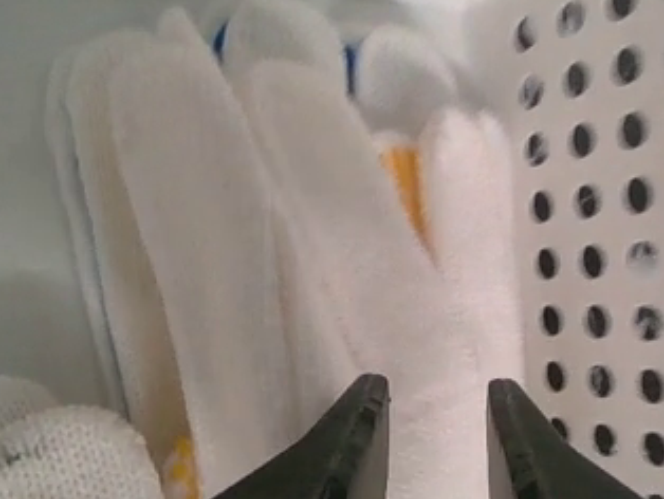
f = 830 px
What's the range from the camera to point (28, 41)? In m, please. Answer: The camera is 0.175 m from point (28, 41).
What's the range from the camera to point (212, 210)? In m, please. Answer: The camera is 0.162 m from point (212, 210).
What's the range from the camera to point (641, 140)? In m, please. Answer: The camera is 0.187 m from point (641, 140).
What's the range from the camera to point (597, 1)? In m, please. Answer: The camera is 0.190 m from point (597, 1).
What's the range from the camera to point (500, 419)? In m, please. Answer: The camera is 0.116 m from point (500, 419).
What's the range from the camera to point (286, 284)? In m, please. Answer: The camera is 0.165 m from point (286, 284).
